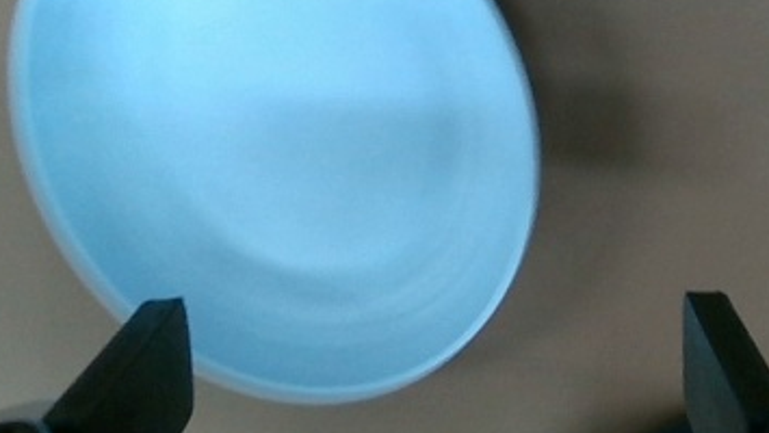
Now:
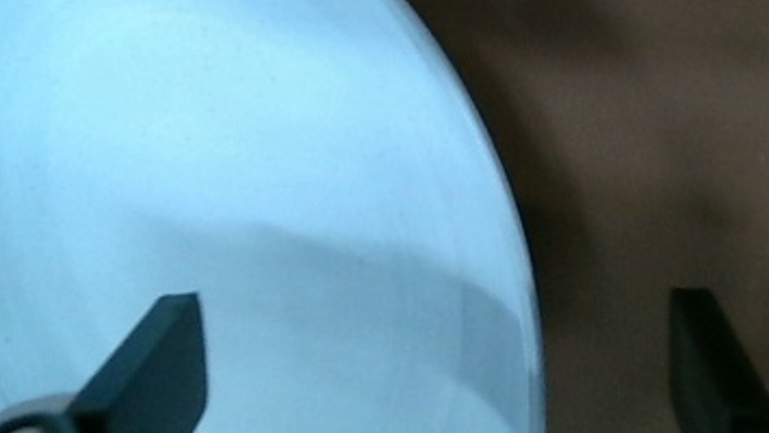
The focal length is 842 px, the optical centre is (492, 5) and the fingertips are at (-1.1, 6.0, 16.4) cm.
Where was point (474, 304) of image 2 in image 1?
[488, 134]
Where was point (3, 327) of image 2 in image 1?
[135, 164]
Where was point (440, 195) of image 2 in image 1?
[469, 68]
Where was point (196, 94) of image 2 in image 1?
[286, 9]
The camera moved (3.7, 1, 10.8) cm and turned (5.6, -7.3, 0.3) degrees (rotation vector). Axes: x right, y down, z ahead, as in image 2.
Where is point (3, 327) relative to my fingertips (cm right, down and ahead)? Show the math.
Match in image 1: (135, 164)
Lens distortion: small
Without the rotation = (135, 164) rotated by (-5.6, 7.3, -0.3) degrees = (250, 244)
Shift in x = 250 - 3 = 247 px
Pixels from centre = 250 - 492 = -242 px
Depth = (focal length · move right - pixels from centre · move ahead) / shift = (842 · 3.7 - (-242) · 10.8) / 247 = (3115.4 - (-2613.6)) / 247 = 5729 / 247 = 23.2 cm
Right of the camera ≈ -13.7 cm
Down from the camera ≈ 9.0 cm
Offset = (right, down, depth) - fingertips = (-13.7, 9.0, 23.2) - (-1.1, 6.0, 16.4) = (-12.6, 3.0, 6.8) cm
Would closing now pinch that exact spot? no
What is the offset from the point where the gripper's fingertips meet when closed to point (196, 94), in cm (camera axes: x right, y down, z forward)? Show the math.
Match in image 1: (286, 9)
Lens distortion: small
Without the rotation = (286, 9) rotated by (-5.6, 7.3, -0.3) degrees = (396, 91)
Shift in x = 396 - 196 = 200 px
Pixels from centre = 396 - 492 = -96 px
Depth = (focal length · move right - pixels from centre · move ahead) / shift = (842 · 3.7 - (-96) · 10.8) / 200 = (3115.4 - (-1036.8)) / 200 = 4152.2 / 200 = 20.8 cm
Right of the camera = (x - centre x) · depth / focal length = (196 - 492) · 20.8 / 842 = -7.3 cm
Down from the camera = (y - centre y) · depth / focal length = (94 - 5) · 20.8 / 842 = 2.2 cm
Offset = (right, down, depth) - fingertips = (-7.3, 2.2, 20.8) - (-1.1, 6.0, 16.4) = (-6.2, -3.8, 4.4) cm
Would closing now pinch that exact spot? no
